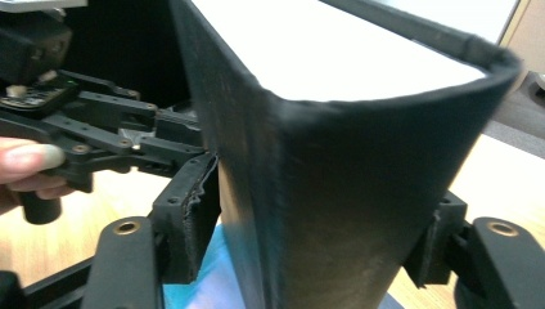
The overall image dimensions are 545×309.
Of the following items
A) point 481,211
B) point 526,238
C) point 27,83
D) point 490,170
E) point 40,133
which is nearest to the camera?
point 526,238

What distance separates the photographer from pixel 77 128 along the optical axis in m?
0.158

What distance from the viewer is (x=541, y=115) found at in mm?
1433

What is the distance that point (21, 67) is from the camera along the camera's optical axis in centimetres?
16.1

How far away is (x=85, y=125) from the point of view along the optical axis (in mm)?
163

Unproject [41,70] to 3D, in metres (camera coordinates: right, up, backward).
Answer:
(-0.148, 0.054, -0.178)

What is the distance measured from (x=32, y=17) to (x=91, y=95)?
0.174ft

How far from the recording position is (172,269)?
0.071 metres

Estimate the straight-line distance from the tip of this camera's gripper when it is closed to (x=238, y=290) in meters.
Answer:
0.157

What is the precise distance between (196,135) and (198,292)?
0.127m

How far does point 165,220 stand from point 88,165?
11.4 centimetres

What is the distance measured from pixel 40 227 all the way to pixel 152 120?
0.241 meters

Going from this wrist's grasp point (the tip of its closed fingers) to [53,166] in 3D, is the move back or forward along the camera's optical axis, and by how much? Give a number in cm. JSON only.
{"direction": "forward", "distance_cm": 3.5}

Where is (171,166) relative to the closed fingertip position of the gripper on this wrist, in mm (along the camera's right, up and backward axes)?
(-69, -1, -56)

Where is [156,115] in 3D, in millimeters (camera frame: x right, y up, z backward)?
(-83, 28, -200)

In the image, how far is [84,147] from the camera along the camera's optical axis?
0.504ft

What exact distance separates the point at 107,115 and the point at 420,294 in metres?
0.294

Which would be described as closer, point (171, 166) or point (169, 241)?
point (169, 241)

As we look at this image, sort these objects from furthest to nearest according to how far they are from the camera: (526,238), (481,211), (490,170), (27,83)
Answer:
(490,170) > (481,211) > (27,83) > (526,238)

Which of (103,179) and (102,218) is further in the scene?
(103,179)

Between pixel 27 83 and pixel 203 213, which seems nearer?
pixel 203 213

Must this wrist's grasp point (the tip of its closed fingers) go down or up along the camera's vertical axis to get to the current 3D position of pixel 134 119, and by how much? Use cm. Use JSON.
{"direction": "up", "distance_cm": 3.2}

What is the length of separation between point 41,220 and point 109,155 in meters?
0.112

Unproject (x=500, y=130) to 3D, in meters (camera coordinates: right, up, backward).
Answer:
(1.123, 0.115, -1.359)

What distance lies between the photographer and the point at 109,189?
14.23 inches

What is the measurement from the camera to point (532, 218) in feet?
0.973

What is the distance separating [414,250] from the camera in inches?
3.00
